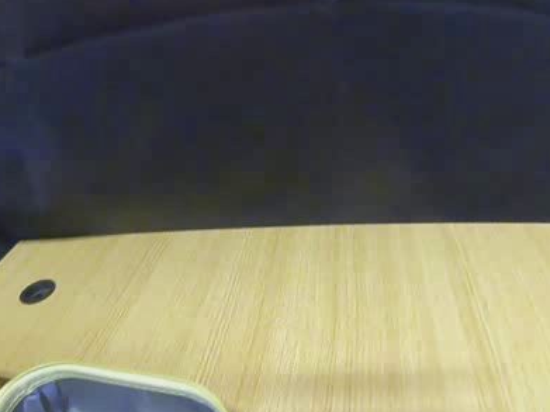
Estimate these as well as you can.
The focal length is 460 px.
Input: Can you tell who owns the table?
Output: No, I can't tell.
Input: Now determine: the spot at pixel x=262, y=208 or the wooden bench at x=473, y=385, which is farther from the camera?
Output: The spot at pixel x=262, y=208.
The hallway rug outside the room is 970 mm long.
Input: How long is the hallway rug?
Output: 970 mm
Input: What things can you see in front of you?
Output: Wooden table, round black fitting, dark panel, yellow-green-rimmed object
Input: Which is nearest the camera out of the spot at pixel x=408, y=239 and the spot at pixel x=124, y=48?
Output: The spot at pixel x=124, y=48.
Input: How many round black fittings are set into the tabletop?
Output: There is one.
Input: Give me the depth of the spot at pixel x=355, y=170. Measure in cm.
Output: 52.4 cm.
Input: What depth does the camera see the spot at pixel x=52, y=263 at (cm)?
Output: 57.6 cm.
